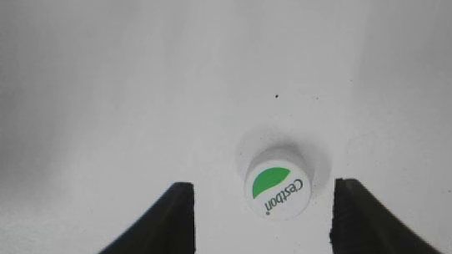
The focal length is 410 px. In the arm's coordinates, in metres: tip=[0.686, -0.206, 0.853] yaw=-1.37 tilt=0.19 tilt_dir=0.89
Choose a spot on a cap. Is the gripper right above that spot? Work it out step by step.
Cap: pixel (280, 184)
Going straight down, the gripper lands at: (280, 139)
Offset right in the image ~ 0.001 m
Offset up in the image ~ -0.017 m
Image right, in the arm's axes = (cos(yaw), sin(yaw)) = (cos(-1.37), sin(-1.37)) = (0.199, -0.980)
Image up, in the arm's axes = (-sin(yaw), cos(yaw)) = (0.980, 0.199)
Move = offset right * image right + offset up * image up = 0.001 * (0.199, -0.980) + (-0.017) * (0.980, 0.199) = (-0.016, -0.004) m
Target = tip + move = (0.686, -0.206) + (-0.016, -0.004) = (0.670, -0.210) m
Distance to move = sqrt((-0.016)**2 + (-0.004)**2) = 0.016 m
Lined up (within 0.02 m)? 0.016 < 0.02, so yes
